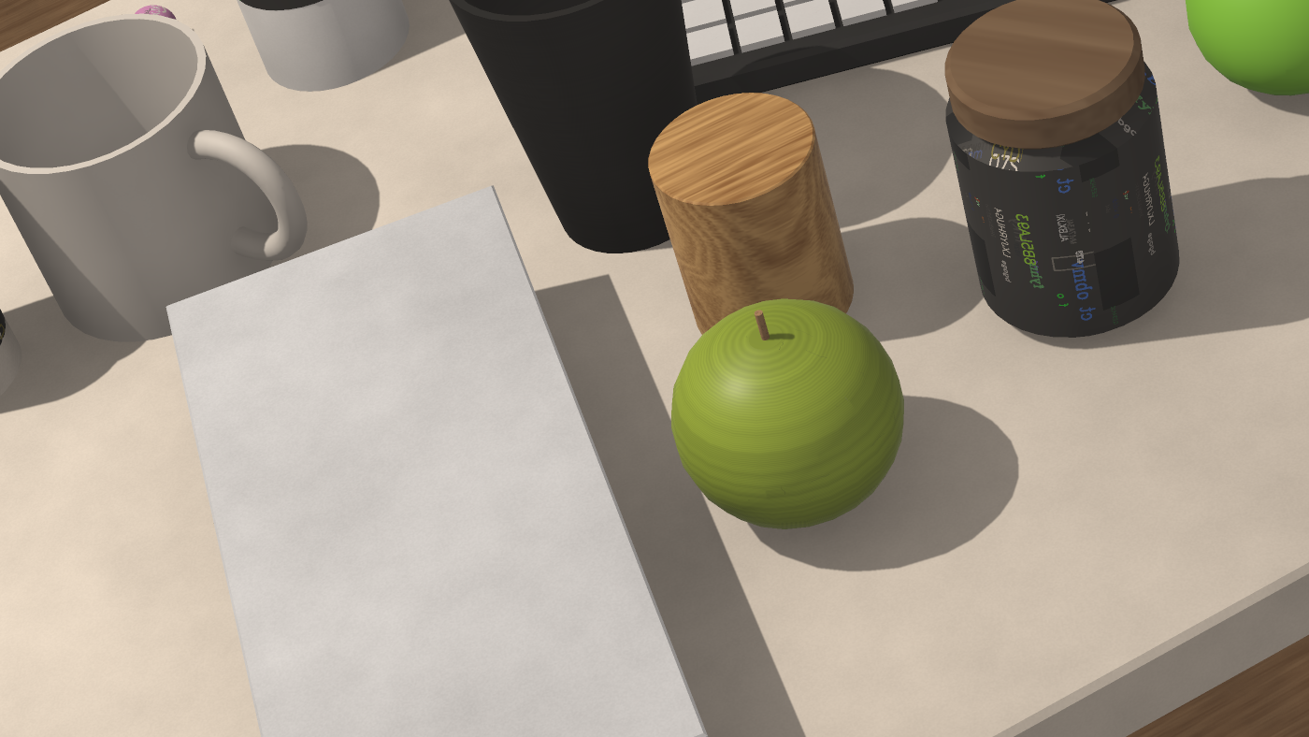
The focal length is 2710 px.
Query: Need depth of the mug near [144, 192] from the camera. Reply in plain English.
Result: Seen from the camera, the mug near [144, 192] lies at a depth of 36.6 inches.
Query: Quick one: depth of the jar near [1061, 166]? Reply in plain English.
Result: Relative to the camera, the jar near [1061, 166] sits at a depth of 31.8 inches.
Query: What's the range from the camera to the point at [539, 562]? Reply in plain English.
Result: The range from the camera to the point at [539, 562] is 30.7 inches.
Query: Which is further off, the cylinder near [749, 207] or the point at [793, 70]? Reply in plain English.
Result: Checking the cylinder near [749, 207] against the point at [793, 70], the farther from the camera turns out to be the point at [793, 70].
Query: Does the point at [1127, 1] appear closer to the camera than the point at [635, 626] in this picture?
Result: no
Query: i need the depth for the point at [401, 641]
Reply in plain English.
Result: The point at [401, 641] sits 30.3 inches from the camera.
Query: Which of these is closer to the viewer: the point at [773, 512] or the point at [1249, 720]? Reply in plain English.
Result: In the depth comparison of the point at [773, 512] and the point at [1249, 720], the closer one is the point at [773, 512].
